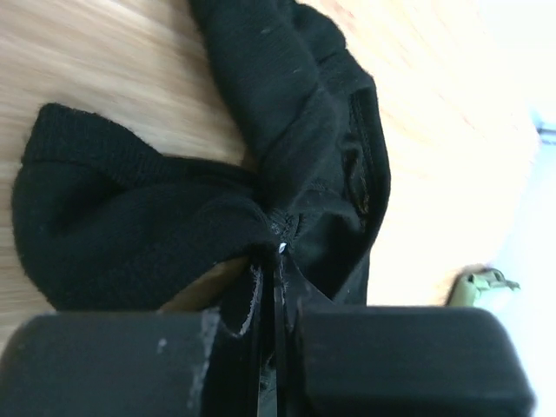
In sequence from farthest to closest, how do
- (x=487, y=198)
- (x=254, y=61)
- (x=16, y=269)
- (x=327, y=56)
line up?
(x=487, y=198) > (x=327, y=56) > (x=254, y=61) > (x=16, y=269)

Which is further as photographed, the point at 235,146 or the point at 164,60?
the point at 235,146

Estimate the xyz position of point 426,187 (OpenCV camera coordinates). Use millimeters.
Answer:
(115, -18, 266)

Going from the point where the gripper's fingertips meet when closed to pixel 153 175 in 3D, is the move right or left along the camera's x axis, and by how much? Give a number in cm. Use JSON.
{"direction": "left", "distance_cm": 3.5}

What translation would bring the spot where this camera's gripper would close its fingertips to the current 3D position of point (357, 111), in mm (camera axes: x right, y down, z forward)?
(42, -66, 16)

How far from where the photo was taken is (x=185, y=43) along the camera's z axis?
10.2 centimetres

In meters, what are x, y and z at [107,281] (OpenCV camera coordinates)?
(-0.045, 0.019, 0.090)

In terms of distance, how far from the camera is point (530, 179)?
591 mm

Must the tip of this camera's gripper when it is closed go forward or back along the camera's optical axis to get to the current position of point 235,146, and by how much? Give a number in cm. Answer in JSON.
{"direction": "back", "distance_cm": 2.2}

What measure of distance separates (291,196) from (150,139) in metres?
0.054

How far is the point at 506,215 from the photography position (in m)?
0.533

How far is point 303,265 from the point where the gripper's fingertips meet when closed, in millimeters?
23

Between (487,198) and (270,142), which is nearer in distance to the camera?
(270,142)

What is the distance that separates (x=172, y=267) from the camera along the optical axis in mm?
97

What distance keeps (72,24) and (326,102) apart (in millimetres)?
85

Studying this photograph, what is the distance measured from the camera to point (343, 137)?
6.48 inches

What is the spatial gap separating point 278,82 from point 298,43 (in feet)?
0.050

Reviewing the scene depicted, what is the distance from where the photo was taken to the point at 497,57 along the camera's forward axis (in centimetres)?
29.0

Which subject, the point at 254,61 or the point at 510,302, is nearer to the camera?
the point at 254,61

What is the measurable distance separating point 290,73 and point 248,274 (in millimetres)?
70

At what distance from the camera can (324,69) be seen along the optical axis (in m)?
0.140

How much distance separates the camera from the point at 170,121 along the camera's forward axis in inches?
4.20

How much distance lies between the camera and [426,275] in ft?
1.103

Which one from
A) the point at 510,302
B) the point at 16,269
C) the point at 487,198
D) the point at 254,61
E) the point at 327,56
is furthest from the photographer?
the point at 510,302

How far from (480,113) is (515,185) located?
27.4cm

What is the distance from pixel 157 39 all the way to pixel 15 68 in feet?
0.118

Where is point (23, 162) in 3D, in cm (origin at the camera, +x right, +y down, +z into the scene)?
(-6.3, -1.2, 8.3)
